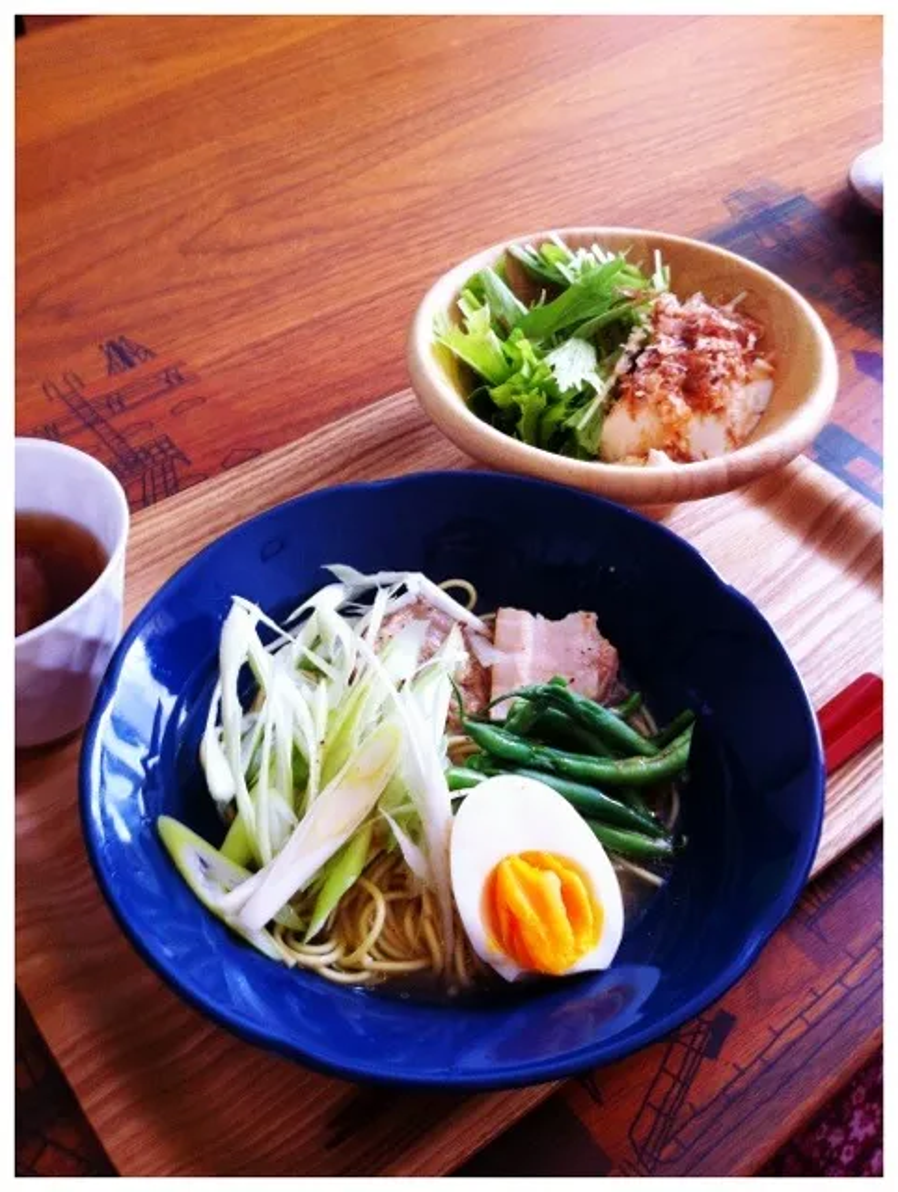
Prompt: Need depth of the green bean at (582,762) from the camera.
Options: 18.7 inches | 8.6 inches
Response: 18.7 inches

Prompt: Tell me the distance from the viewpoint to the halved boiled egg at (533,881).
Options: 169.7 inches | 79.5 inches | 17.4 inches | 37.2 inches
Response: 17.4 inches

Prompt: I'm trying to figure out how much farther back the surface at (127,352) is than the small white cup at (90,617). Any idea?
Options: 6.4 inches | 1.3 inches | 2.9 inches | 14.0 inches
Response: 6.4 inches

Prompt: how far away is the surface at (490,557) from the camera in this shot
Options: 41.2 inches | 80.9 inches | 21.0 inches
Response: 21.0 inches

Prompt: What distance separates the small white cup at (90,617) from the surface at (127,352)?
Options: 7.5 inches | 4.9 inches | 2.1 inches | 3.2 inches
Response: 7.5 inches

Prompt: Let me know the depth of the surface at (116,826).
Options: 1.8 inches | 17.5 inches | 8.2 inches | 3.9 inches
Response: 17.5 inches

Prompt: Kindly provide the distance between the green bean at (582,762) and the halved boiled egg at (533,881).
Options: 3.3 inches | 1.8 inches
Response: 1.8 inches

